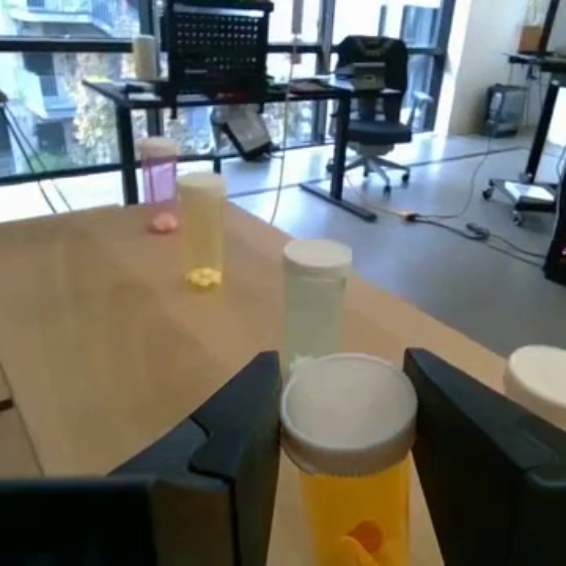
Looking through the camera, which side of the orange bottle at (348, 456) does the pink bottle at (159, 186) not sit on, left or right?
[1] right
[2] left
[1] right
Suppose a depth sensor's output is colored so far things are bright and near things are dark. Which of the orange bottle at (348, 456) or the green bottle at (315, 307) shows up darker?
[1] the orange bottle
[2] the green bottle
[1] the orange bottle
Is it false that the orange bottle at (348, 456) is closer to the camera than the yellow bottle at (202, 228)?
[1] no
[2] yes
[1] no
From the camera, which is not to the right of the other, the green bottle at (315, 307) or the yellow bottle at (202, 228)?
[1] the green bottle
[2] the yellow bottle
[2] the yellow bottle
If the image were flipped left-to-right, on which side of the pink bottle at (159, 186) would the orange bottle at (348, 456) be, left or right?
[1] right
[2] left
[2] left
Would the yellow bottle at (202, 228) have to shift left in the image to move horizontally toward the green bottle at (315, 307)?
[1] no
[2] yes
[1] no
